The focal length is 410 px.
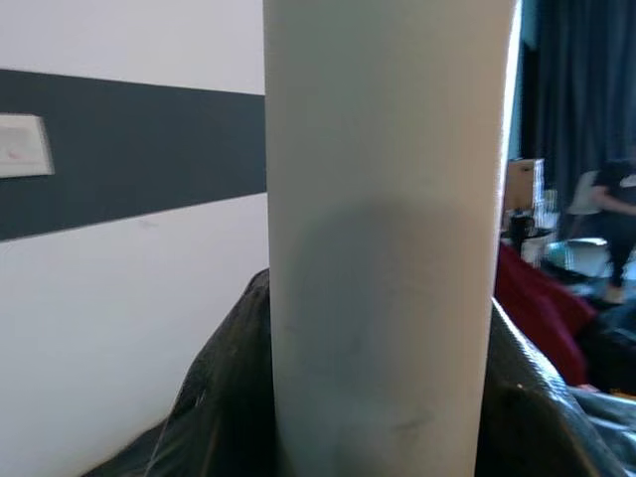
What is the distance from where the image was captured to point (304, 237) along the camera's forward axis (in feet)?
0.191

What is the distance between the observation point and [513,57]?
0.060 meters

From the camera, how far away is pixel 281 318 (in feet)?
0.201

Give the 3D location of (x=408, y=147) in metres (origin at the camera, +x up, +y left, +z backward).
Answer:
(0.012, -0.012, -0.055)

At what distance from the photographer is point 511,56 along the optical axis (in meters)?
0.059

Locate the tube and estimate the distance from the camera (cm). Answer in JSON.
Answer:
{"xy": [388, 238], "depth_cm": 5.5}

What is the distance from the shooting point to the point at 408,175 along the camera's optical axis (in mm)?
55

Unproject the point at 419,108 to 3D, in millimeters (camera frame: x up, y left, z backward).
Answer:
(17, -13, -55)

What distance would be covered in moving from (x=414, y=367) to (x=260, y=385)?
0.95 inches

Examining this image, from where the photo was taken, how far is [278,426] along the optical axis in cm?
6.4

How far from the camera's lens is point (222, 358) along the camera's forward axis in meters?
0.064

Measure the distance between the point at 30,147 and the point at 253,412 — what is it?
0.621 m

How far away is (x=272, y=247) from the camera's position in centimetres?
6.3
